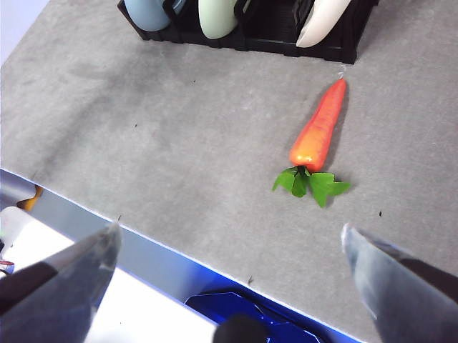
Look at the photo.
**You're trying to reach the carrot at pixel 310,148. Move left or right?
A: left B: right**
B

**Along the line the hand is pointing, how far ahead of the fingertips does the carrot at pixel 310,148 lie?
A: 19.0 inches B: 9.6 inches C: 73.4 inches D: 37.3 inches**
B

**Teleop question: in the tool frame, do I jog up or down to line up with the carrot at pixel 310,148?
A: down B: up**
A

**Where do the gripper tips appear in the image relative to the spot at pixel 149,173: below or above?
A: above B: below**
B

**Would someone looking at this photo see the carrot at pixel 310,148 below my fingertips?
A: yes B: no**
B

